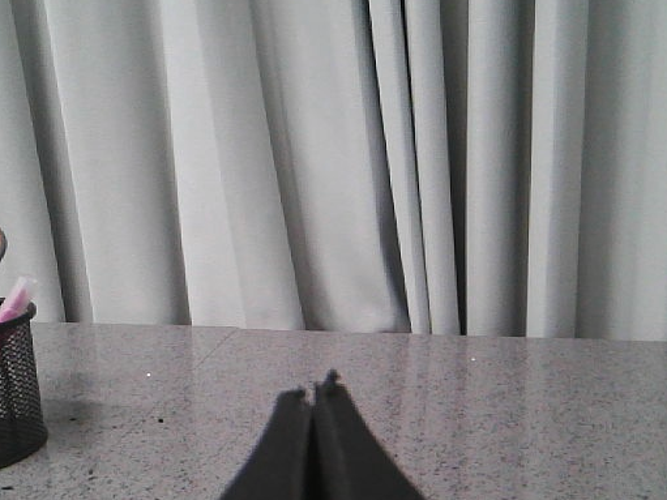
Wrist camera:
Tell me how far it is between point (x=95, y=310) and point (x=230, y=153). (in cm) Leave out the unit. 25.7
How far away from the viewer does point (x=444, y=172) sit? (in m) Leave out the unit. 0.645
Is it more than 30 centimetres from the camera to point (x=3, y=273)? Yes.
